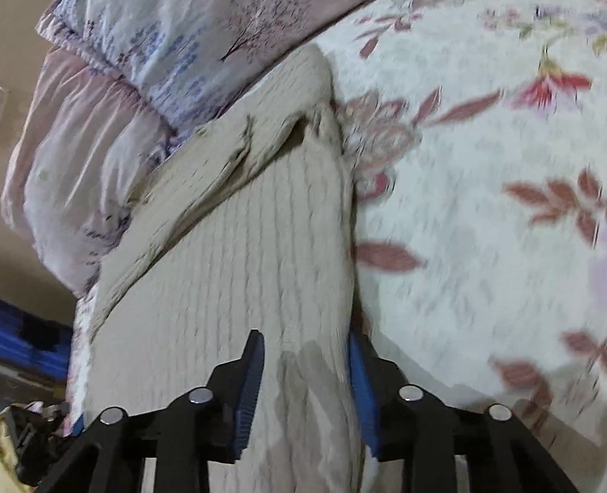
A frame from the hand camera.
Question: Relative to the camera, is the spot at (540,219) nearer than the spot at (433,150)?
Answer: yep

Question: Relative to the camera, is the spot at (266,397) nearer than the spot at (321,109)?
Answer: yep

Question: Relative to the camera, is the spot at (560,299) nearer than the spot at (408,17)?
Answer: yep

